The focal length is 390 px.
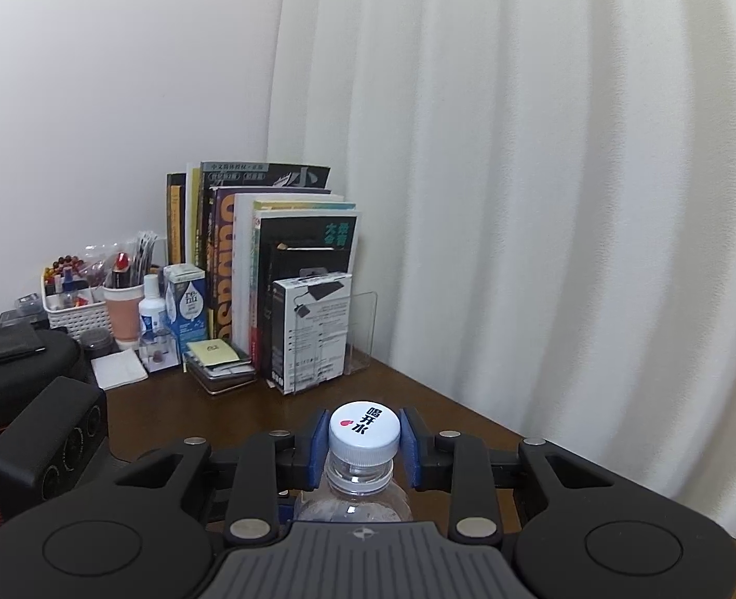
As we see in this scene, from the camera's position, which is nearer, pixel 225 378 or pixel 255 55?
pixel 225 378

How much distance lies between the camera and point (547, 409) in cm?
45.2

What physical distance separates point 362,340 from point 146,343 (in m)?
0.325

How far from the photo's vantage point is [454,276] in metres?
0.525

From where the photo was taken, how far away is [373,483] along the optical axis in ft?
0.424

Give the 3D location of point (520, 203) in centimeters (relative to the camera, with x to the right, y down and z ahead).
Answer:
(18.3, -11.7, 43.3)

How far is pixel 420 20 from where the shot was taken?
46.9 centimetres

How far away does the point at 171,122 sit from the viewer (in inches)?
25.56

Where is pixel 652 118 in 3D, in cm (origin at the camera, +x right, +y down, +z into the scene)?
(30.9, -20.3, 30.3)

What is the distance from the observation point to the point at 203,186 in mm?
489

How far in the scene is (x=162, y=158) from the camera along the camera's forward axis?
660 millimetres

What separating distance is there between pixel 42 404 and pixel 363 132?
0.565 metres

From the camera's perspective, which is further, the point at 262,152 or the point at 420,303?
the point at 262,152

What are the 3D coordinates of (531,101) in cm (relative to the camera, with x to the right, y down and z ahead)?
(19.5, -24.1, 39.5)

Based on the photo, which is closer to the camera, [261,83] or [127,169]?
[127,169]

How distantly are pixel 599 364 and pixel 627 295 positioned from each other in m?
0.089

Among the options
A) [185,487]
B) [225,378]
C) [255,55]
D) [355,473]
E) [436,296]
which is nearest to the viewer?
[185,487]

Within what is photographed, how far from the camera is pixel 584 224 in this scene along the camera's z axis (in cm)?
39.2

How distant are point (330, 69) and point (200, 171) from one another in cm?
31.6

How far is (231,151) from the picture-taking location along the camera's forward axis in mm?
753

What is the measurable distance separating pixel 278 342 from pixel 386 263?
21.9 cm

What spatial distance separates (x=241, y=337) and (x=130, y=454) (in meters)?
0.249

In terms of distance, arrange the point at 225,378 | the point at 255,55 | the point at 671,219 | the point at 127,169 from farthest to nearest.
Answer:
the point at 255,55 > the point at 127,169 > the point at 225,378 > the point at 671,219
